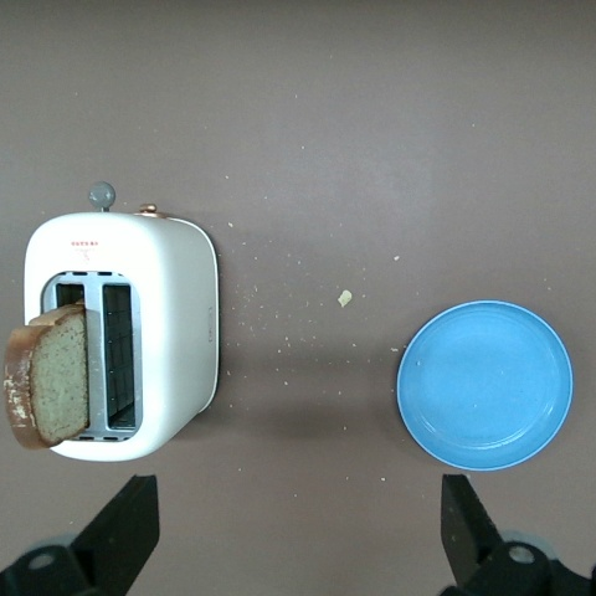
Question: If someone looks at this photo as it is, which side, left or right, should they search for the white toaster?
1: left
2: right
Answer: 1

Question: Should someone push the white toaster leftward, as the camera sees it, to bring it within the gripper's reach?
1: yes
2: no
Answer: 2

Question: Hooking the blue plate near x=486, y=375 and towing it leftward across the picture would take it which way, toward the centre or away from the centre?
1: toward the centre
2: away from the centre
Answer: 1

